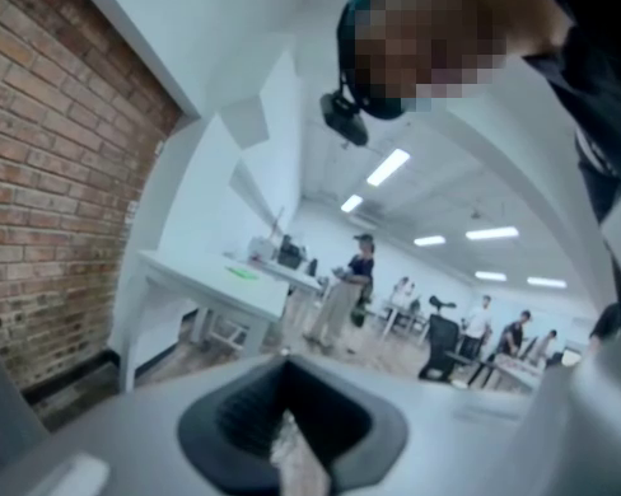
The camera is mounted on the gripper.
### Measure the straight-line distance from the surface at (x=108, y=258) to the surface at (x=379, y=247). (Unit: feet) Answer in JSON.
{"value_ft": 17.7}

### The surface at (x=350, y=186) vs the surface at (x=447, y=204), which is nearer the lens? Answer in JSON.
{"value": "surface at (x=447, y=204)"}

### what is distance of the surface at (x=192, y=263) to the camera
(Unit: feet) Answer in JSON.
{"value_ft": 2.4}

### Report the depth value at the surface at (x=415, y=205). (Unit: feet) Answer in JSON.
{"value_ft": 14.0}

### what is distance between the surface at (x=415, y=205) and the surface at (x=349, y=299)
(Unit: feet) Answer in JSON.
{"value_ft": 10.3}

